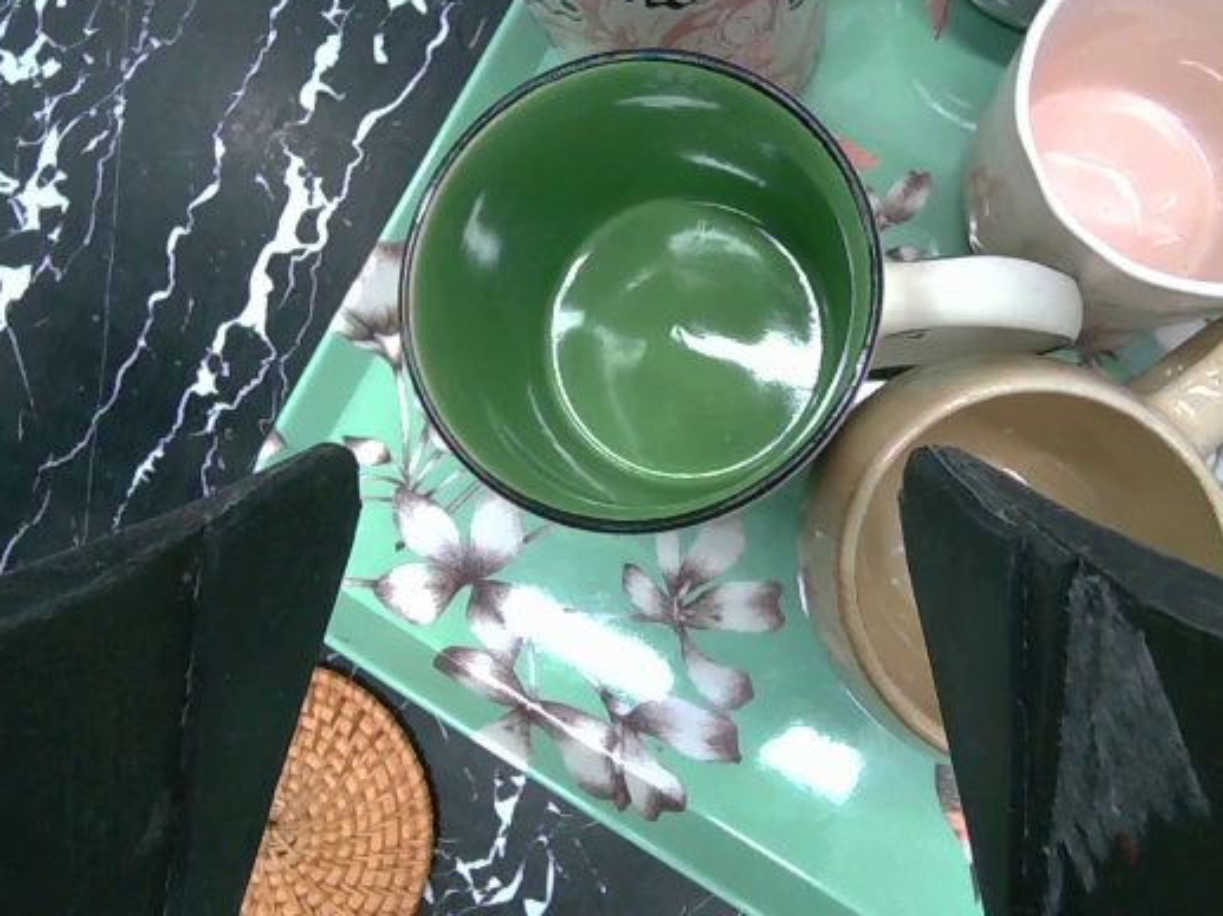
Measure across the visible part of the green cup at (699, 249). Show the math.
True size ≈ 9.5 cm
Edges: (603, 56), (806, 462)
Apparent size = √((806 − 603)² + (462 − 56)²) = 454 px
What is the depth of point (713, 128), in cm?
22.0
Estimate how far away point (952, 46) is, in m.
0.30
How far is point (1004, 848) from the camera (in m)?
0.11
